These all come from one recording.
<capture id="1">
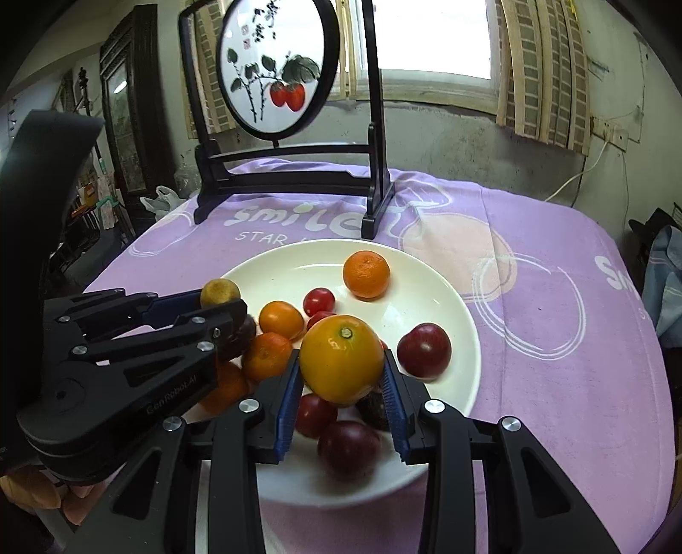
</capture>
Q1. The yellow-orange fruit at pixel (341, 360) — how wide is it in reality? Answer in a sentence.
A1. I'd put it at 3.6 centimetres.

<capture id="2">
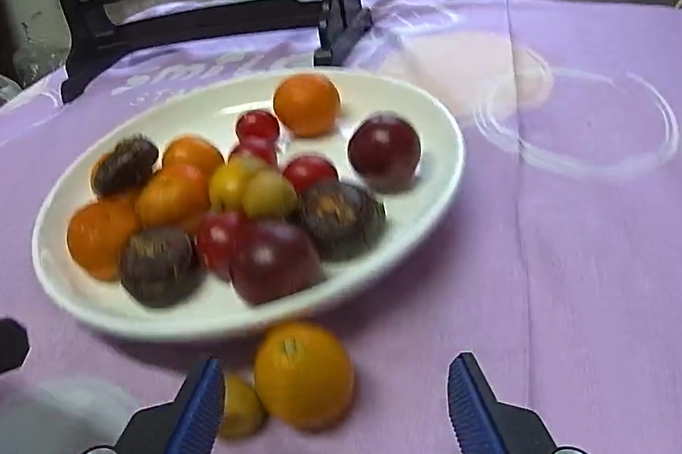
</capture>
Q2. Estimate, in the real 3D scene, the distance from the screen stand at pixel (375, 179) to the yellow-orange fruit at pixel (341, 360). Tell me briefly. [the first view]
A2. Around 30.8 centimetres, point to point.

